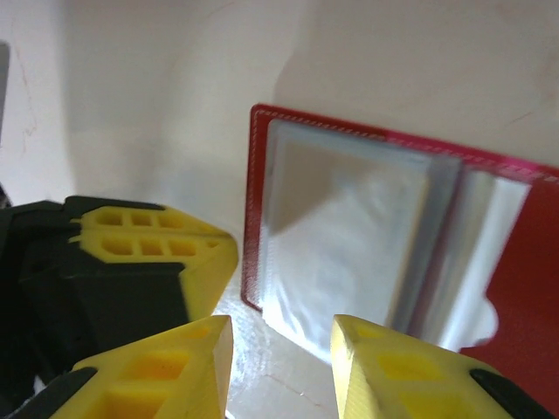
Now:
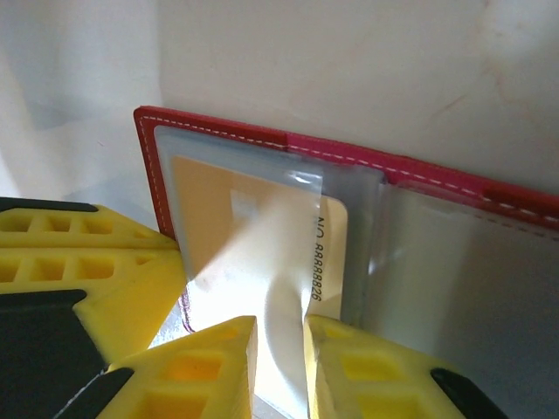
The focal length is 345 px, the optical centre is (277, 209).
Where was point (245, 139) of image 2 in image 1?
[352, 131]
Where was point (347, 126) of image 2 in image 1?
[439, 128]
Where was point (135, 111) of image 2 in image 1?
[253, 107]
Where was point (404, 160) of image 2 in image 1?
[481, 152]
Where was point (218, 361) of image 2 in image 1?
on the gripper
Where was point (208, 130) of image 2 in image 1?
[319, 124]
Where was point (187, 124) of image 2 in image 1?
[300, 119]
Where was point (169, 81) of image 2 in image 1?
[286, 87]
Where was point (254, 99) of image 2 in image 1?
[364, 105]
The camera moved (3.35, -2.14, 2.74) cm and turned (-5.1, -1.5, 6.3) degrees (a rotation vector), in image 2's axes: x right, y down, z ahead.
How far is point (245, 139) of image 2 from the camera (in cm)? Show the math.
Match in image 1: (352, 131)
Lens distortion: small
With the camera's turn undone = (352, 131) rotated by (5.1, 1.5, -6.3) degrees = (353, 89)
Shift in x = 353 - 245 = 108 px
Pixels from centre = 353 - 277 = 76 px
Depth = (focal length * move right - pixels from centre * move ahead) / shift = (345 * 3.35 - 76 * 2.74) / 108 = (1155.75 - 208.24) / 108 = 947.51 / 108 = 8.8 cm
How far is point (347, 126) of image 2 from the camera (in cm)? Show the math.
Match in image 1: (439, 128)
Lens distortion: small
With the camera's turn undone = (439, 128) rotated by (5.1, 1.5, -6.3) degrees = (443, 75)
Shift in x = 443 - 347 = 96 px
Pixels from centre = 443 - 277 = 166 px
Depth = (focal length * move right - pixels from centre * move ahead) / shift = (345 * 3.35 - 166 * 2.74) / 96 = (1155.75 - 454.84) / 96 = 700.91 / 96 = 7.3 cm
